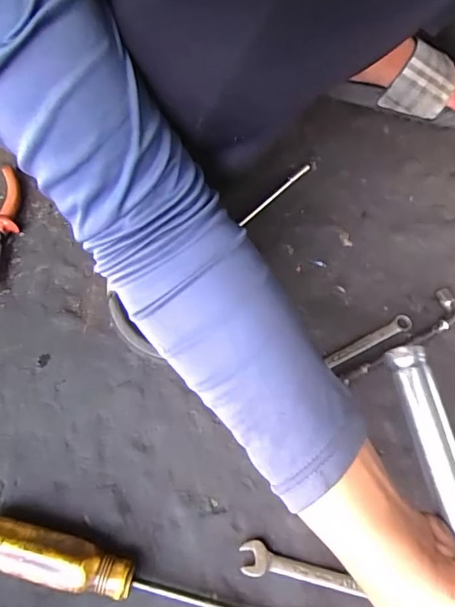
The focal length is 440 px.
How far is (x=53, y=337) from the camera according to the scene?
1.314ft

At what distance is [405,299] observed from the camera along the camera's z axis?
444 millimetres

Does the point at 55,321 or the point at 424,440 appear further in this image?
the point at 55,321

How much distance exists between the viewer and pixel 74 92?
0.197 metres

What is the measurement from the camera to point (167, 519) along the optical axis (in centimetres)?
34.1

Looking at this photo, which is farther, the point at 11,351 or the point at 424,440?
the point at 11,351

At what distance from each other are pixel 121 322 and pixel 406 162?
0.403 metres

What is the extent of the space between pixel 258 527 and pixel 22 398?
0.212 m

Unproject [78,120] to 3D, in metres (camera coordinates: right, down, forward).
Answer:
(-0.071, -0.087, 0.206)

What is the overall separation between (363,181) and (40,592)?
0.493 metres

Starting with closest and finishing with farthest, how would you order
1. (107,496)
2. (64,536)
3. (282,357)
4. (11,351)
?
(282,357), (64,536), (107,496), (11,351)

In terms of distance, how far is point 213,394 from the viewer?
0.259 meters

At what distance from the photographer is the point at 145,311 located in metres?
0.258

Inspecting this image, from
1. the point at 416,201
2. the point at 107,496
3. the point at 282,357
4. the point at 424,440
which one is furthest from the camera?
the point at 416,201

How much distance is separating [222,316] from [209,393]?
47 mm

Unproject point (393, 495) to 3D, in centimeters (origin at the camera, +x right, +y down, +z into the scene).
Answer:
(8.9, 10.3, 24.8)

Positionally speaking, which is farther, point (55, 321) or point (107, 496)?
point (55, 321)

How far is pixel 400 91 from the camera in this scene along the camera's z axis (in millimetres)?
548

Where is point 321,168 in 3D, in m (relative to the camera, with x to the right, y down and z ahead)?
(0.115, -0.164, 0.529)

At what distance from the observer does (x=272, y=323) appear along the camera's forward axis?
25.9 centimetres

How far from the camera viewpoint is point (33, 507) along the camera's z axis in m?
0.338

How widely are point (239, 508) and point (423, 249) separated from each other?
12.59 inches

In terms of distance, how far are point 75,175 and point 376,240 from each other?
0.349 meters
